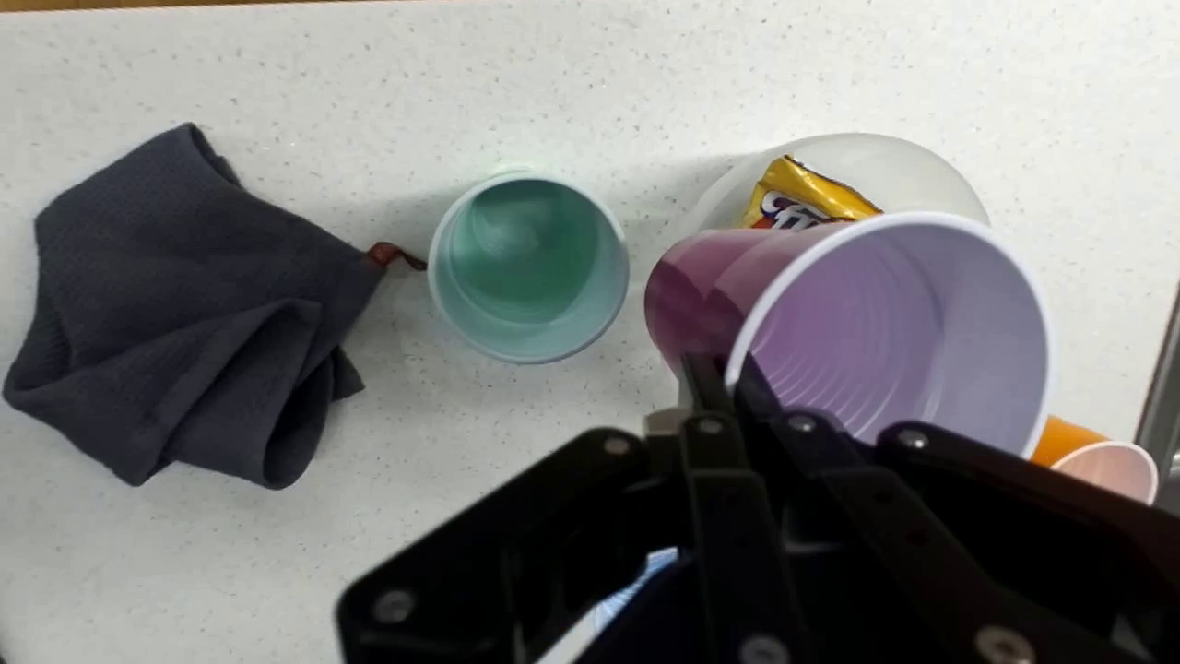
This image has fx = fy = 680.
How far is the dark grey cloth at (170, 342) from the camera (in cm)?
38.7
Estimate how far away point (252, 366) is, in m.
0.386
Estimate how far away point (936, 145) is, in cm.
44.1
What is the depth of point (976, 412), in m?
0.192
